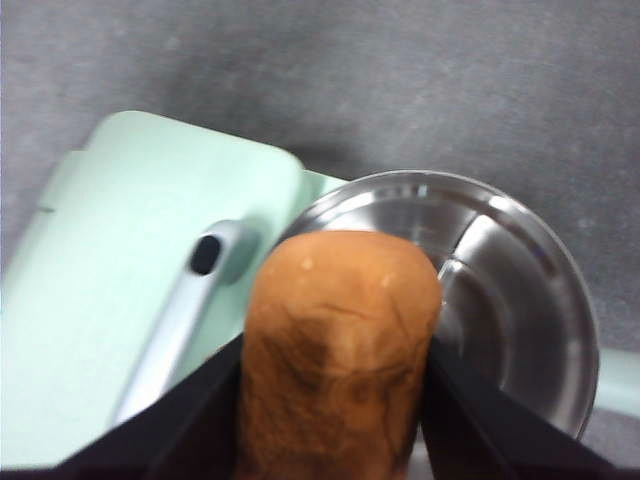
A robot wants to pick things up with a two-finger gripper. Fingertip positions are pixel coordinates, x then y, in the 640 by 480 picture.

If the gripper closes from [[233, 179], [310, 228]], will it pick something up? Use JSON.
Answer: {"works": false, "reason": "misses"}

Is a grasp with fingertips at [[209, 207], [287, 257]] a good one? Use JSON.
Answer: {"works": false, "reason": "off_balance"}

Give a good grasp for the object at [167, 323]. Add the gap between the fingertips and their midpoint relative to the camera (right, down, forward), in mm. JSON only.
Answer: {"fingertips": [[166, 277], [222, 404]], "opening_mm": 82, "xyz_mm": [-77, 56, 257]}

